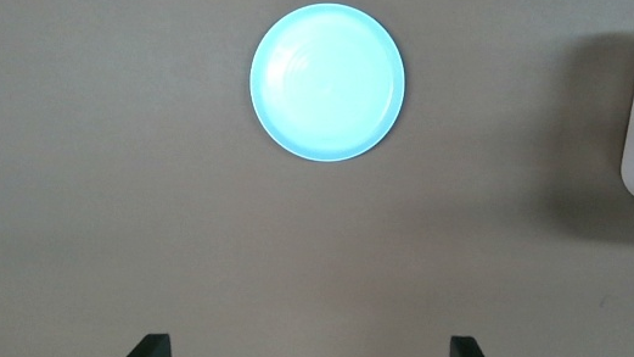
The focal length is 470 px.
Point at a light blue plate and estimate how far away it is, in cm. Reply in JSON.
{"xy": [326, 78], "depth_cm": 57.2}
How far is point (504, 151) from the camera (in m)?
0.586
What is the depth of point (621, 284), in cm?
61.3
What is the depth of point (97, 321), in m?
0.656
